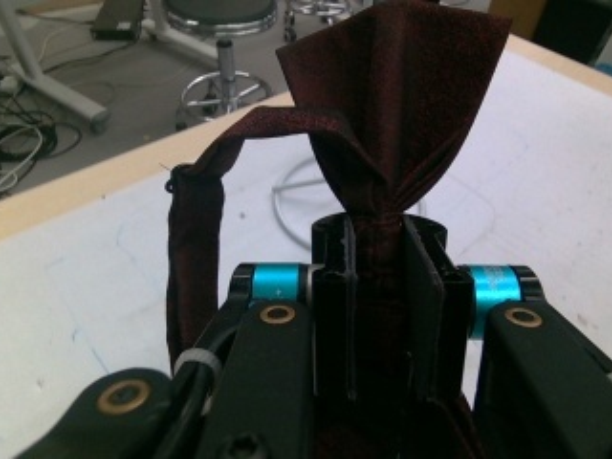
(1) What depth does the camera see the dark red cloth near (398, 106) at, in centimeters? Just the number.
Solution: 8.5
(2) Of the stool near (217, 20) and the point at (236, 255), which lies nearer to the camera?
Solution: point at (236, 255)
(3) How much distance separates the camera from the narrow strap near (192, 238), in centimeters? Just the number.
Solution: 10.7
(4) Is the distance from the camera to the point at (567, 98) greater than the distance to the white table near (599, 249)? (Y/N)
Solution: Y
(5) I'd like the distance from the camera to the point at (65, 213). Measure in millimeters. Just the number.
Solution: 384
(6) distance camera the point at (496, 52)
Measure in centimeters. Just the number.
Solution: 8.0
